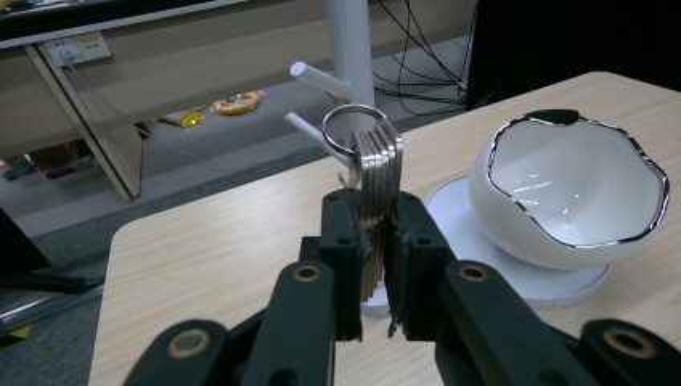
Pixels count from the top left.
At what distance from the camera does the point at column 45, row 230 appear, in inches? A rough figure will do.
59 inches
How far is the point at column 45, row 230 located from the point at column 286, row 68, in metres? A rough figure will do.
1.28 metres
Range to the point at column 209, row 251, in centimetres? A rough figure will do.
37 centimetres
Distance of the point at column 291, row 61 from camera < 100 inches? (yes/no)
yes
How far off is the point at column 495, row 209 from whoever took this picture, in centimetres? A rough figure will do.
27 centimetres
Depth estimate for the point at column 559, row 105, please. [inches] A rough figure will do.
21 inches
